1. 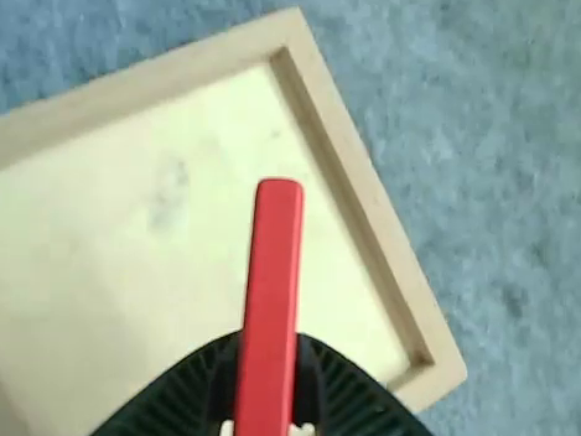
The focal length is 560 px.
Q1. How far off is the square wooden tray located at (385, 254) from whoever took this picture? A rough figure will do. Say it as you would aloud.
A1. one hundred sixty-six millimetres

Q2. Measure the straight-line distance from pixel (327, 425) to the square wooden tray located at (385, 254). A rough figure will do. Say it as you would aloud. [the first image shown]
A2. eighty-one millimetres

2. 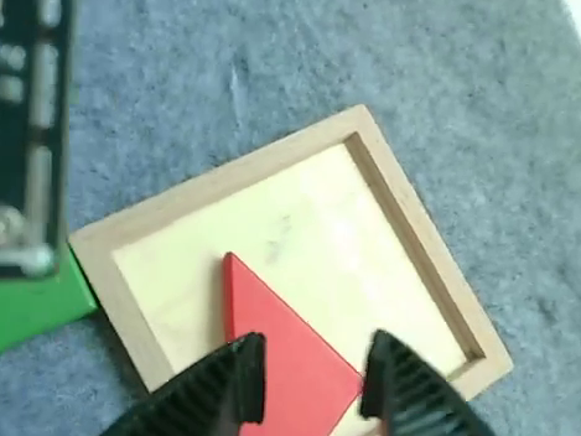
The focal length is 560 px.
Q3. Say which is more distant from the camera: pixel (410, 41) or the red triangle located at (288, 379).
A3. pixel (410, 41)

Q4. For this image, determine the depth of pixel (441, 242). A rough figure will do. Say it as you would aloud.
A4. two hundred twenty millimetres

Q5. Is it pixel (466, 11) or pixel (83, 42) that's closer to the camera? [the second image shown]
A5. pixel (83, 42)

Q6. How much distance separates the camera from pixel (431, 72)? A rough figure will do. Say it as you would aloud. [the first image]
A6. one hundred eighty-nine millimetres

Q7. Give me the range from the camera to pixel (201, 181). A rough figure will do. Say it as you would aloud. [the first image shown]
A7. one hundred fifty-seven millimetres

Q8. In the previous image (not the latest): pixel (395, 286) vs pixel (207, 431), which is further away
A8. pixel (395, 286)

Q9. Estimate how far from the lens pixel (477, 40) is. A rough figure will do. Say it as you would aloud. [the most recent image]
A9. two hundred sixty-one millimetres

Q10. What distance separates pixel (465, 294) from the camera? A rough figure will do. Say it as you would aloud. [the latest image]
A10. two hundred fifteen millimetres

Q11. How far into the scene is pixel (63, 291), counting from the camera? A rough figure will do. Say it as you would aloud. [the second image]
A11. one hundred seventy-six millimetres

